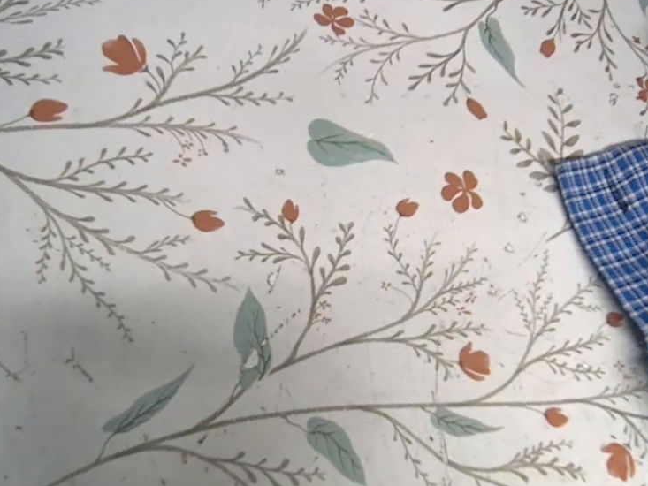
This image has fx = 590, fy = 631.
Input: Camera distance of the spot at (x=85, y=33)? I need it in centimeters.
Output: 21.3 centimeters.
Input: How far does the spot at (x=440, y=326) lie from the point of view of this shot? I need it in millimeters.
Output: 196 millimeters.
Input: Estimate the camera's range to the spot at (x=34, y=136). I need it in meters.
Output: 0.194 meters.
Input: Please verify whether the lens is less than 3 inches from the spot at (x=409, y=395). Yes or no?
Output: No.
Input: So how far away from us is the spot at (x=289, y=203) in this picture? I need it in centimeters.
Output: 20.3 centimeters.
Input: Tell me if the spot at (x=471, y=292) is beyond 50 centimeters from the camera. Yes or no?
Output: No.
